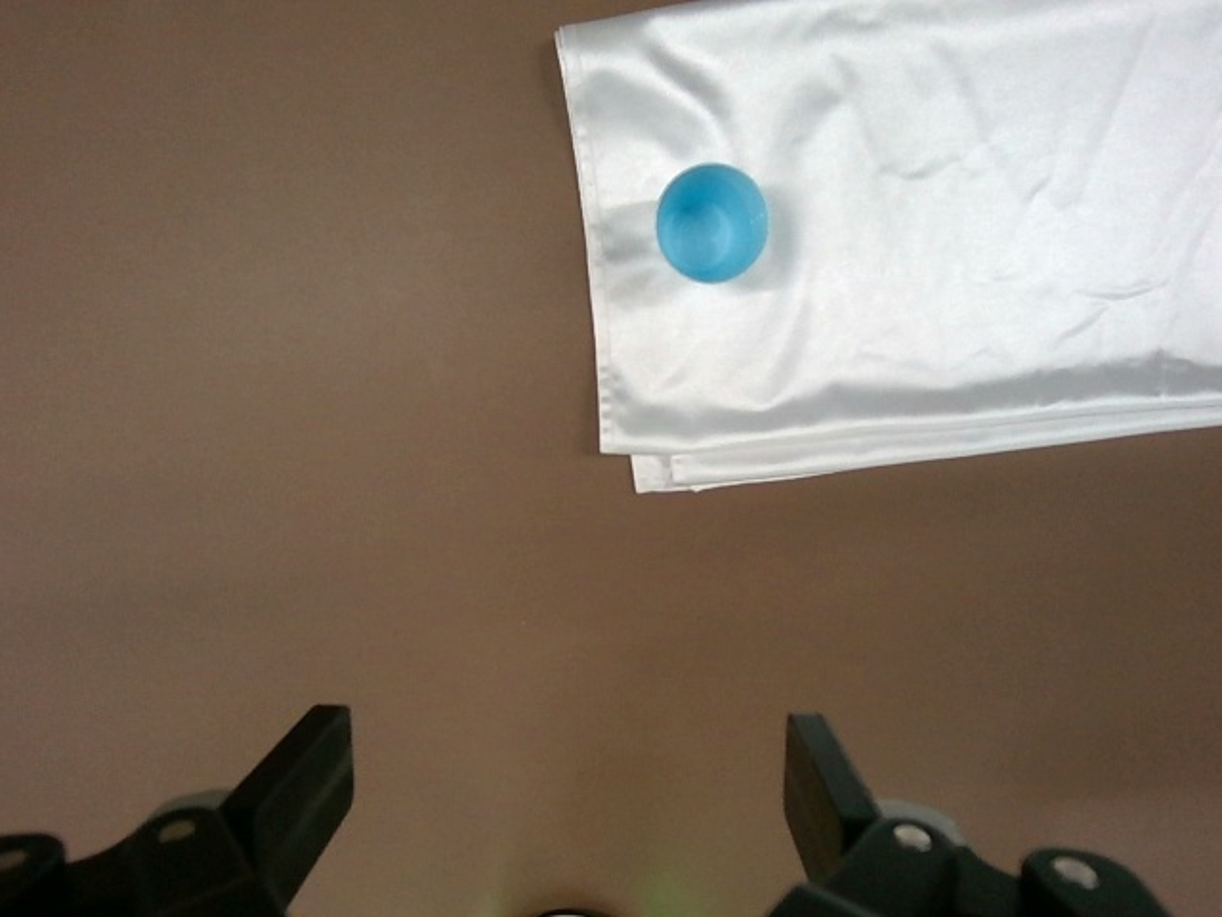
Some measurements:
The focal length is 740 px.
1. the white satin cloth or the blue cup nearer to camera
the blue cup
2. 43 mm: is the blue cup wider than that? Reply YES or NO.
YES
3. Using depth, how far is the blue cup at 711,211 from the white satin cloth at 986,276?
232 mm
